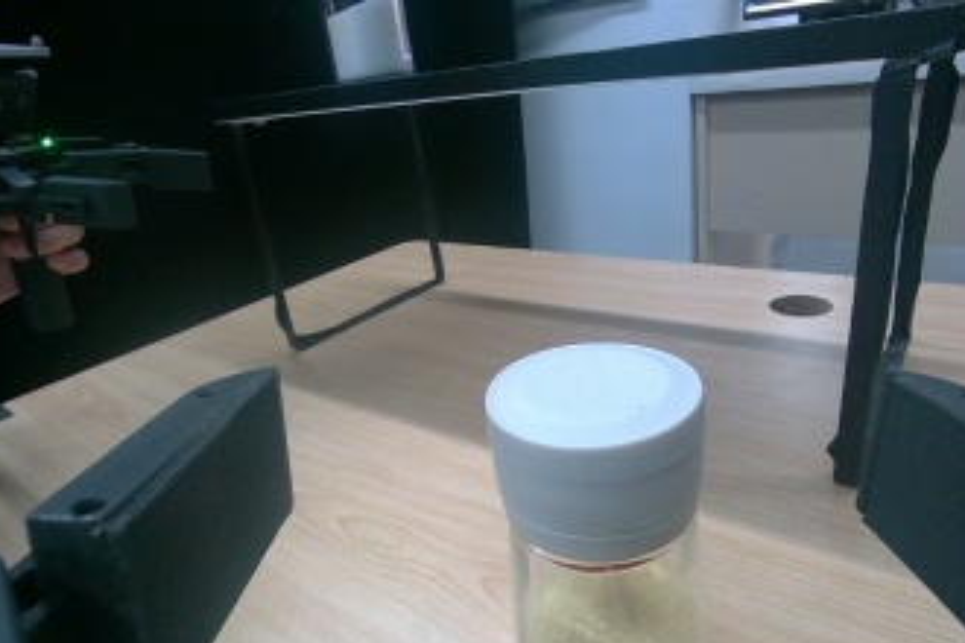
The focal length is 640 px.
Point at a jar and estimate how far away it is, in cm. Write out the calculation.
Location: (592, 401)
Endpoints: (511, 524), (695, 522)
Size in pixels = √((695 − 511)² + (524 − 522)²) = 184 px
True size ≈ 5.8 cm
Depth = focal length × true size ÷ size in pixels = 640 × 5.8 ÷ 184 = 20.2 cm
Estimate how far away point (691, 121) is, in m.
1.756
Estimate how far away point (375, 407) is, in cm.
54.8
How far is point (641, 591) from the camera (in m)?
0.197
